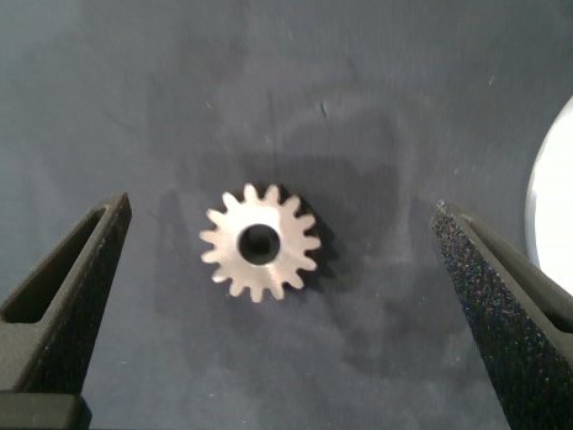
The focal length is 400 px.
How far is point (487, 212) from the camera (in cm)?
15.3
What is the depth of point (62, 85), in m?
0.164
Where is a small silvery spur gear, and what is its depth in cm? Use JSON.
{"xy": [260, 240], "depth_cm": 15.0}
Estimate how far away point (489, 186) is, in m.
0.151
